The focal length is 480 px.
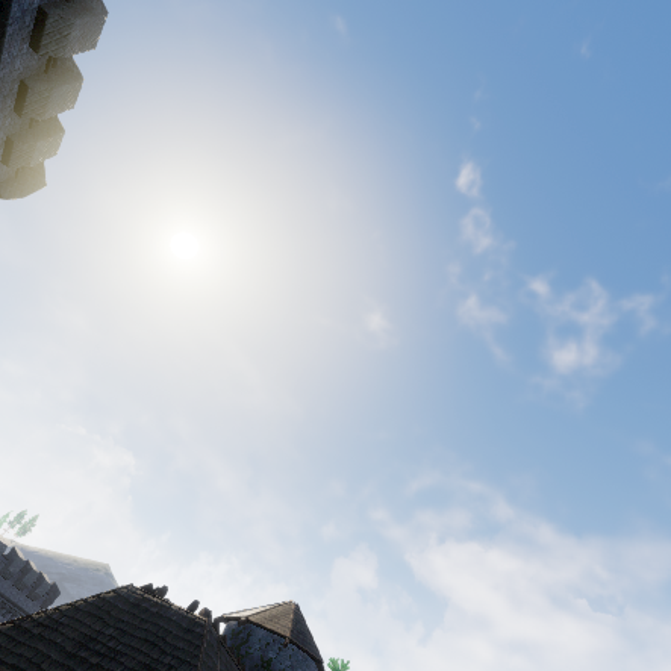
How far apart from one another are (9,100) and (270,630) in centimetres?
2380

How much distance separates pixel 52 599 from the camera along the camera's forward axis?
164 ft

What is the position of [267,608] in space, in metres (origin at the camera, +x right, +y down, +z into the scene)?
(-3.53, 14.93, 26.14)

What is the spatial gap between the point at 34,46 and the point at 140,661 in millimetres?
16571

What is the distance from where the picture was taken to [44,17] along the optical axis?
522 inches

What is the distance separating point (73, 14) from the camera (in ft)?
44.8

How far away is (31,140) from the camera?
17129 millimetres

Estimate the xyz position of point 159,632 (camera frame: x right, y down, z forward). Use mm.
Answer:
(-4948, 8605, 14101)

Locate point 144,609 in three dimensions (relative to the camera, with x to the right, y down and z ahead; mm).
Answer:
(-5654, 8359, 14896)

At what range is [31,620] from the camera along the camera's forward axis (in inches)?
551

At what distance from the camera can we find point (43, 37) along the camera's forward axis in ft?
45.0

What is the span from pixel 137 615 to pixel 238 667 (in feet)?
18.2

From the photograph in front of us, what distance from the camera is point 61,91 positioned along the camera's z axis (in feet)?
52.0

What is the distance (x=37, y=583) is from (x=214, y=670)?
43796 mm

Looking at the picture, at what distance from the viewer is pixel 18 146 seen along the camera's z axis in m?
17.0

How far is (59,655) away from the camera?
1300 cm

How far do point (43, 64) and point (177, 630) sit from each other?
55.2ft
